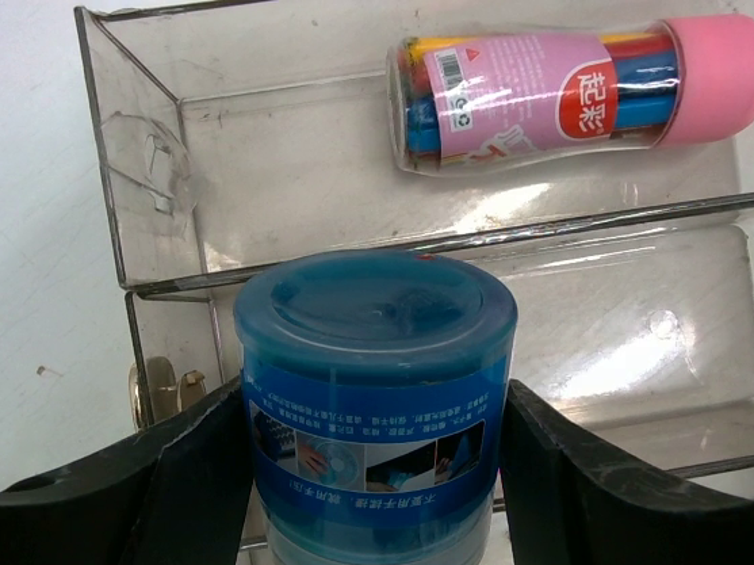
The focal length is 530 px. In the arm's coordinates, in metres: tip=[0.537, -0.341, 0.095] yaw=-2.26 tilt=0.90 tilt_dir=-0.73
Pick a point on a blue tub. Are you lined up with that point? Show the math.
Blue tub: pixel (375, 407)
Where the gripper would land if lowered straight down: (379, 390)
Offset right in the image ≈ -0.001 m
Offset up in the image ≈ 0.002 m
Image right, in the arm's axes = (cos(yaw), sin(yaw)) = (cos(-2.26), sin(-2.26)) = (-0.636, -0.772)
Image up, in the arm's axes = (-sin(yaw), cos(yaw)) = (0.772, -0.636)
Move = offset right × image right + offset up × image up = -0.001 × (-0.636, -0.772) + 0.002 × (0.772, -0.636) = (0.002, -0.001) m
Target = tip + move = (0.537, -0.341) + (0.002, -0.001) = (0.539, -0.342) m
Length of the move = √(0.002² + (-0.001)²) = 0.002 m
Lined up (within 0.02 m)? 0.002 < 0.02, so yes
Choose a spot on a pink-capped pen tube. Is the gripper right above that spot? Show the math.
Pink-capped pen tube: pixel (571, 88)
Where the gripper would land if lowered straight down: (379, 390)
Offset right in the image ≈ 0.061 m
Offset up in the image ≈ 0.094 m
Image right, in the arm's axes = (cos(yaw), sin(yaw)) = (cos(-2.26), sin(-2.26)) = (-0.636, -0.772)
Image up, in the arm's axes = (-sin(yaw), cos(yaw)) = (0.772, -0.636)
Move = offset right × image right + offset up × image up = 0.061 × (-0.636, -0.772) + 0.094 × (0.772, -0.636) = (0.034, -0.107) m
Target = tip + move = (0.537, -0.341) + (0.034, -0.107) = (0.571, -0.448) m
Length of the move = √(0.034² + (-0.107)²) = 0.112 m
Lined up (within 0.02 m)? 0.112 ≥ 0.02, so no
